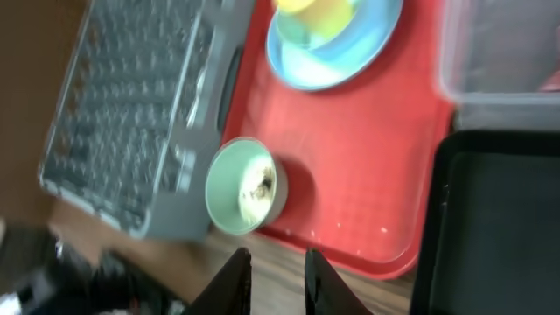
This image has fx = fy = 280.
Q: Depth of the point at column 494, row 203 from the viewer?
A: I'd estimate 0.24 meters.
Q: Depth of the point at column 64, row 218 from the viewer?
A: I'd estimate 0.76 meters.
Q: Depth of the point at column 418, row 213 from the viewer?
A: I'd estimate 0.27 meters.
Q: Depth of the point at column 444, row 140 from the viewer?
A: I'd estimate 0.24 meters.
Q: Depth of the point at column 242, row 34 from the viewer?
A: I'd estimate 0.45 meters.
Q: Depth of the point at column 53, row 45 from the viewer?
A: I'd estimate 0.73 meters.
